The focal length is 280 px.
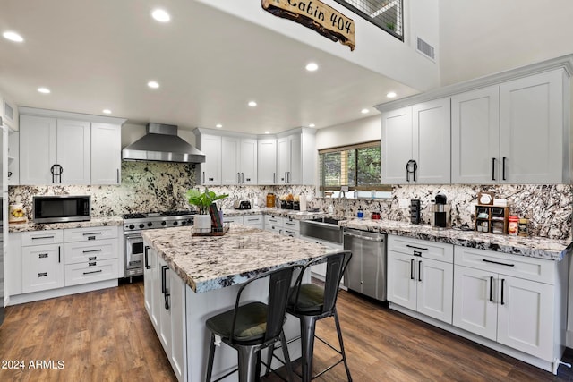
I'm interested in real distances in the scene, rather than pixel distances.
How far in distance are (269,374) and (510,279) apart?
2.09m

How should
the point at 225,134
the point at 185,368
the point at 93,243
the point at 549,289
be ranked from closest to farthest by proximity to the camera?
the point at 185,368
the point at 549,289
the point at 93,243
the point at 225,134

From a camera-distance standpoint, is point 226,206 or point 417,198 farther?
point 226,206

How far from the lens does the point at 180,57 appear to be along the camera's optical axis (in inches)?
91.0

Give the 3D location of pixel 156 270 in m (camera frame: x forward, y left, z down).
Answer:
(2.40, 1.13, 0.69)

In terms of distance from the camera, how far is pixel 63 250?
3.65 metres

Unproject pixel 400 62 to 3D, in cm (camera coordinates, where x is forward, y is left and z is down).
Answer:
(283, -117, -132)

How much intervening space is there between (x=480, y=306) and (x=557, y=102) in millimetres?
1855

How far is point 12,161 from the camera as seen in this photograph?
141 inches

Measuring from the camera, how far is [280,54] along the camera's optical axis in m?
2.25

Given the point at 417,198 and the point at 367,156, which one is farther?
the point at 367,156

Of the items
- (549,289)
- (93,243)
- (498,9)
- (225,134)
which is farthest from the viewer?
(225,134)

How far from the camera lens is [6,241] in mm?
3053

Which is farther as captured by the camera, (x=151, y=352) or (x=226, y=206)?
(x=226, y=206)

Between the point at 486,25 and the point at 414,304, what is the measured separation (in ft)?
10.4

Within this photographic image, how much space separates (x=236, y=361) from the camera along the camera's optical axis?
192 cm

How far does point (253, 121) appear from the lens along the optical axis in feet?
15.1

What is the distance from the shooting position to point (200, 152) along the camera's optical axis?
197 inches

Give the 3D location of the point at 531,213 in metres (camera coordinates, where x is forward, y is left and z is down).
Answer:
(2.66, -2.35, 0.22)

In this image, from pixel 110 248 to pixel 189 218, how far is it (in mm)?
1169

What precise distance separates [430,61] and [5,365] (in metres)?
5.03

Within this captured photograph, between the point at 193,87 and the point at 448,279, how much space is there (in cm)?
327

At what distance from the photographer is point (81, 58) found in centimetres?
229
